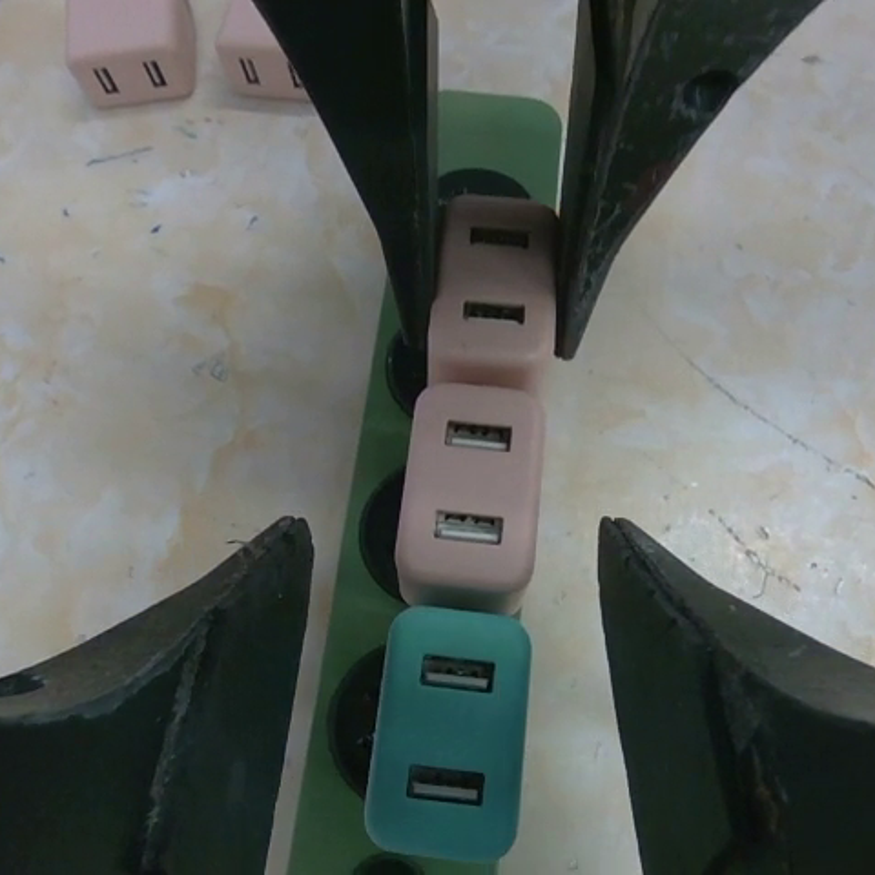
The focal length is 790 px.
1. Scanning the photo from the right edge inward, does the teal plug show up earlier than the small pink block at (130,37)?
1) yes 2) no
1
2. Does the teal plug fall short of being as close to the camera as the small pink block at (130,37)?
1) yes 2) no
2
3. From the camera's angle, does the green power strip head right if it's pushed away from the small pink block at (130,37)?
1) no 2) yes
2
